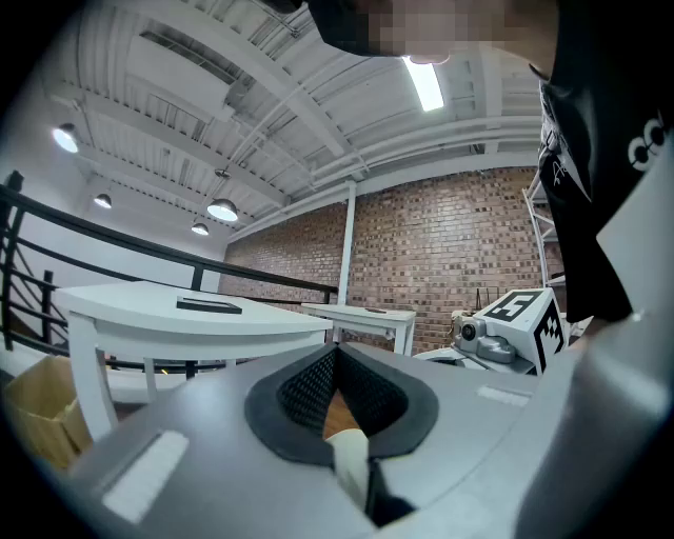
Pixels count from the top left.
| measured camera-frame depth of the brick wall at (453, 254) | 150.1 centimeters. |
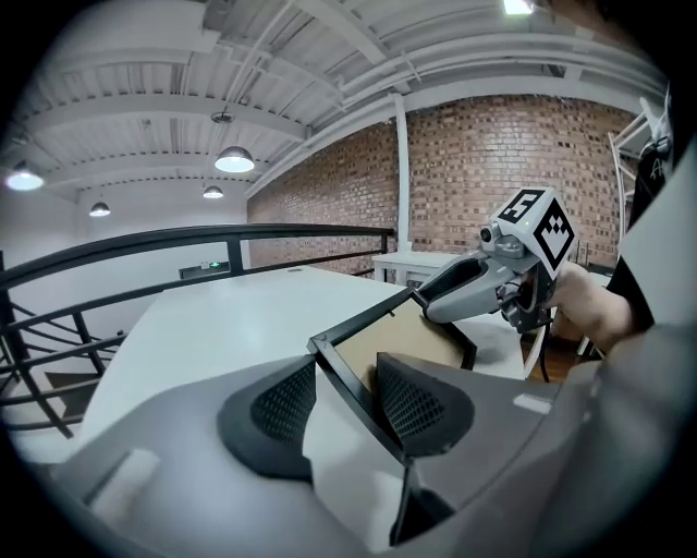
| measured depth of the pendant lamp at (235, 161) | 159.4 centimeters. |
